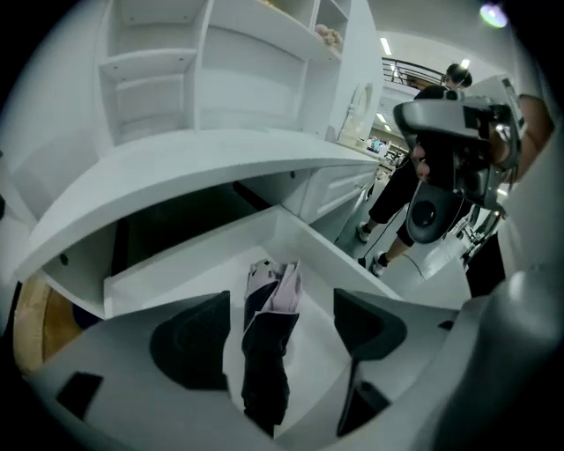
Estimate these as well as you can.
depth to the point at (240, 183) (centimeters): 43.2
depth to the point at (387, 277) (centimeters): 104.5
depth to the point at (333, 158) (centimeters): 22.4
